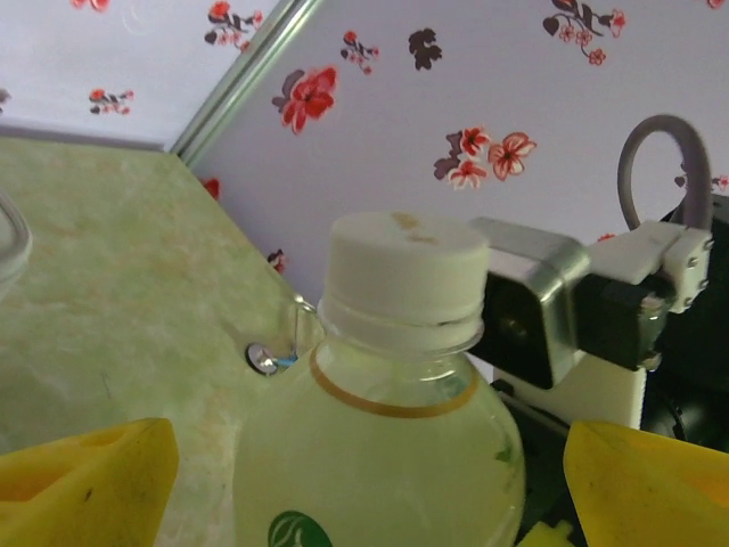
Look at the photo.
Ignore everything else; how wide is the white cap at 406,274, in centimeters?
Roughly 2.7 centimetres
Give me the direct distance from the white bottle at 381,443 to the white cap at 406,274. Measure in centimeters.
Roughly 3.0 centimetres
